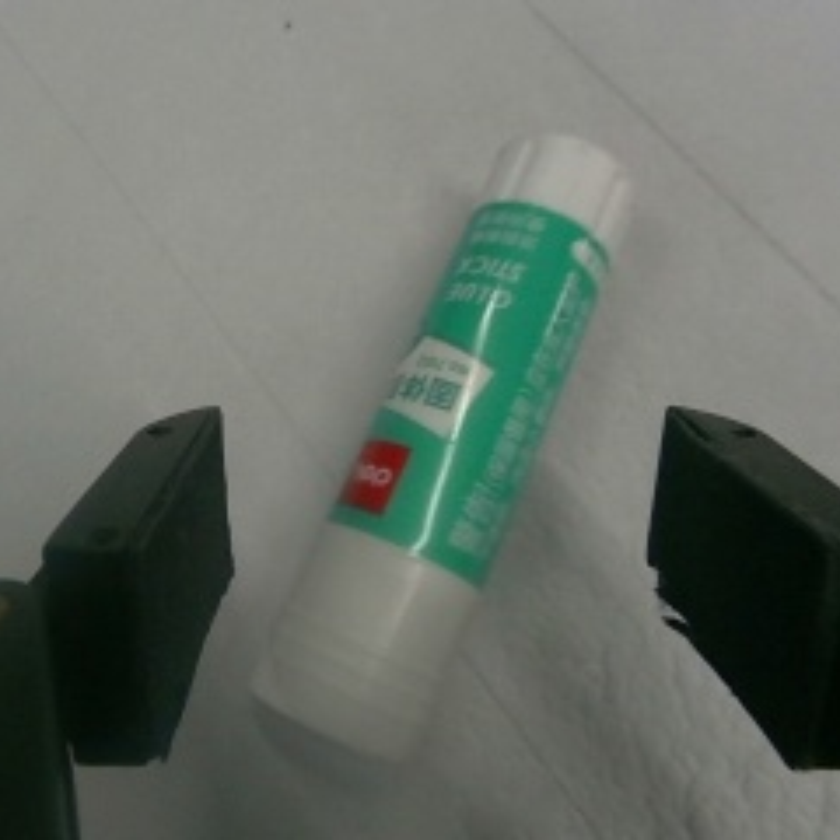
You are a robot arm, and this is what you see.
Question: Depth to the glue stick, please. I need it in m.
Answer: 0.107 metres.

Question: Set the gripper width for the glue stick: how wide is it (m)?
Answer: 0.023 metres.

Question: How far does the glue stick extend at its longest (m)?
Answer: 0.096 metres.

